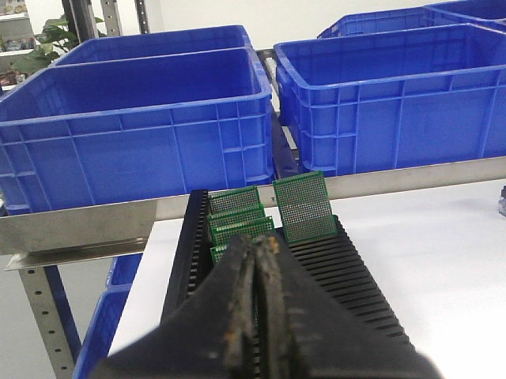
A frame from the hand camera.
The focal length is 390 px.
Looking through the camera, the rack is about 37.2 centimetres away.
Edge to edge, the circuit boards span 5.8 centimetres.
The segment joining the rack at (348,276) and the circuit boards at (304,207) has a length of 10.0 centimetres.
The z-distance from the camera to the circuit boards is 44.5 centimetres.
